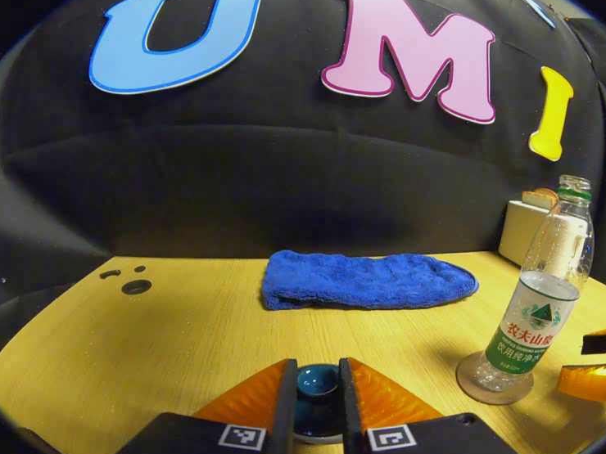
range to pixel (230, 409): 7.6 centimeters
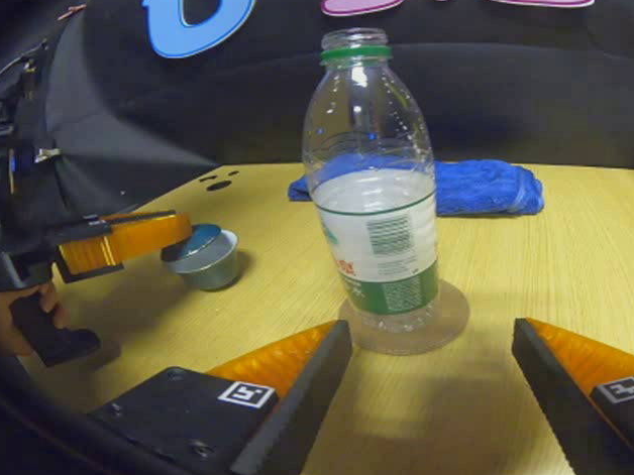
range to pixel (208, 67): 54.2 centimeters
